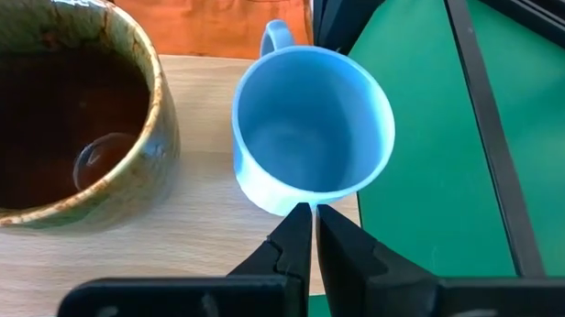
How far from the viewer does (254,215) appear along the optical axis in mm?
238

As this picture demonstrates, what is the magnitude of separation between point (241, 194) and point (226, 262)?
5.3 cm

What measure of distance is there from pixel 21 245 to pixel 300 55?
0.238m

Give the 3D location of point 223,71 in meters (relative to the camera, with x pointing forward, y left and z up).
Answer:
(0.266, 0.052, 0.077)

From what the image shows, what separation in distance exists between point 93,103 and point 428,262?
0.325 meters

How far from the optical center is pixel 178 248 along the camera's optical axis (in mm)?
222

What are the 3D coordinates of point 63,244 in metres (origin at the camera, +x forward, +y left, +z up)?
(0.219, 0.162, -0.064)

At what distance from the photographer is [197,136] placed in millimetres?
252

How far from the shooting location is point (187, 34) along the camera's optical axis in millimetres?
323

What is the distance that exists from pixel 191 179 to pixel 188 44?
0.527ft

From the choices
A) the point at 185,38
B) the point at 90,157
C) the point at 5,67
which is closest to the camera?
the point at 5,67

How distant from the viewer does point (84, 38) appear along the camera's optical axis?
0.153 metres

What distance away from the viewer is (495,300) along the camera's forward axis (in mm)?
34

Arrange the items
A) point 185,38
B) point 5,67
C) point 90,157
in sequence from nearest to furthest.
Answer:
1. point 5,67
2. point 90,157
3. point 185,38

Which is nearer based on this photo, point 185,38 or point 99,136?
point 99,136

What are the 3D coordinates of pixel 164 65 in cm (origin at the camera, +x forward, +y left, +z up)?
(25.8, 10.2, 8.0)

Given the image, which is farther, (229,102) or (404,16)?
(404,16)

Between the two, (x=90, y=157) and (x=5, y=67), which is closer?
(x=5, y=67)

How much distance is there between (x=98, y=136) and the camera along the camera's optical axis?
21.7 cm

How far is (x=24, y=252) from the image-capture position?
8.35 inches

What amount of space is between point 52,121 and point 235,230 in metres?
0.141

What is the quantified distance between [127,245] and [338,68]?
0.200 meters

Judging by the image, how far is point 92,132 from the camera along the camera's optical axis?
0.696ft
